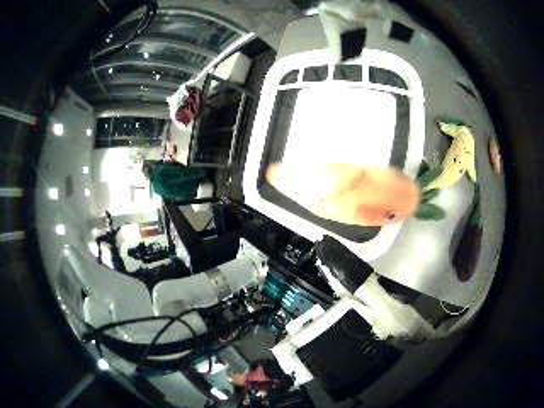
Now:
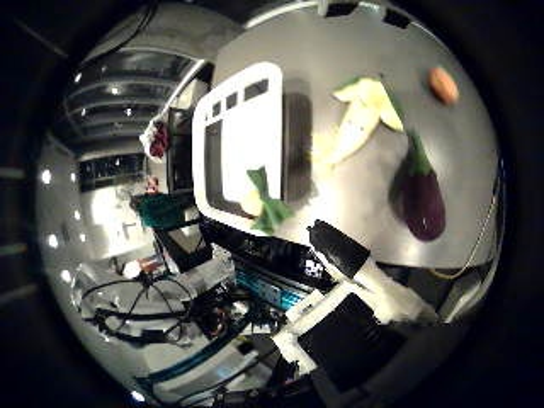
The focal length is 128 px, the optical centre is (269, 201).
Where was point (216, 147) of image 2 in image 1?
[284, 120]
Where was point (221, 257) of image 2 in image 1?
[251, 258]
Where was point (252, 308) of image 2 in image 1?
[264, 313]
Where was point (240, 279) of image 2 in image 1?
[266, 284]
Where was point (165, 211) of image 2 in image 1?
[179, 182]
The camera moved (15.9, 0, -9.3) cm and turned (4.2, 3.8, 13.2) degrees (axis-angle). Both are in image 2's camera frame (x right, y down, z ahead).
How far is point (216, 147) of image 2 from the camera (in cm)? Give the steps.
In image 1: (284, 120)
Lens distortion: too large to triangulate
Depth ≈ 41.1 cm
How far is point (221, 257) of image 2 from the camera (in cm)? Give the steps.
In image 1: (251, 258)
Lens distortion: too large to triangulate
Depth ≈ 48.2 cm
